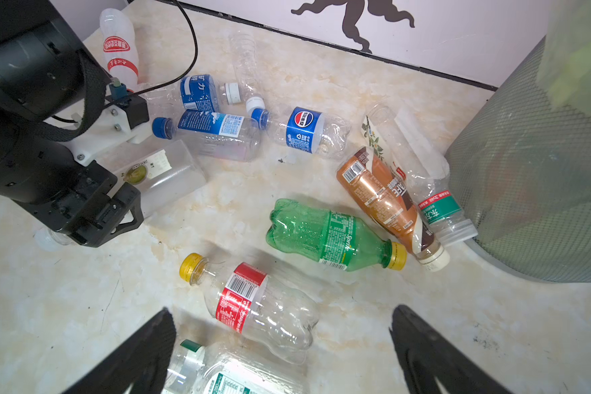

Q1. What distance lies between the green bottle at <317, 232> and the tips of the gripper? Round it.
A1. approx. 16 cm

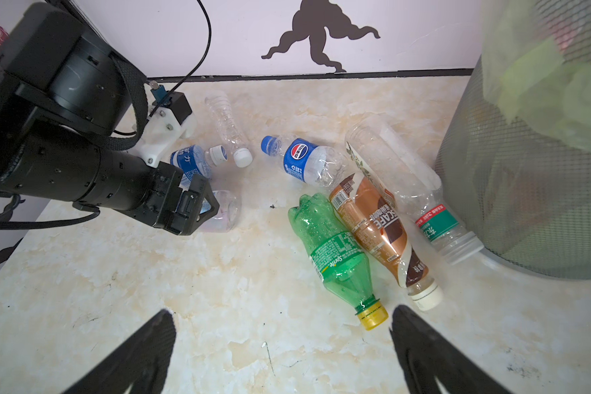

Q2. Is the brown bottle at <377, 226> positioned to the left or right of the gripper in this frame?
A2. right

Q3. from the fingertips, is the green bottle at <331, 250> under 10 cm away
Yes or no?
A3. no

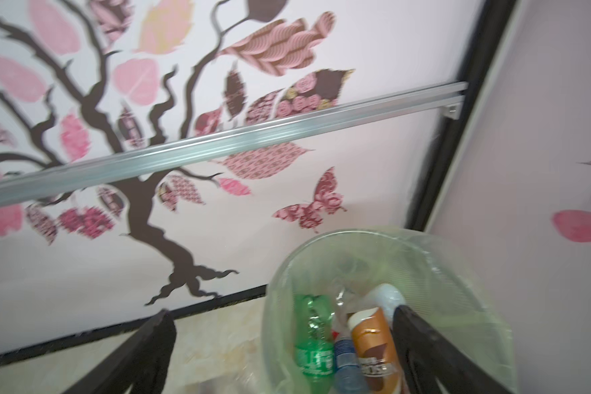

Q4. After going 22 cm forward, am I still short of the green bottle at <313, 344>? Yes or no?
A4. no

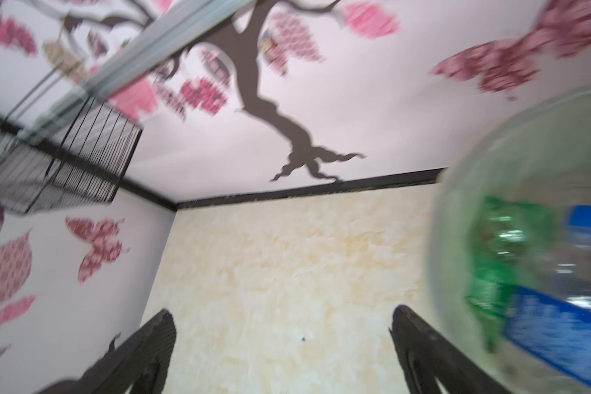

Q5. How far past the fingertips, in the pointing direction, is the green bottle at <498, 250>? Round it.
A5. approx. 10 cm

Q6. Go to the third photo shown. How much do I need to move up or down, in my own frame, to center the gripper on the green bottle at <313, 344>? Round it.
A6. down: 26 cm

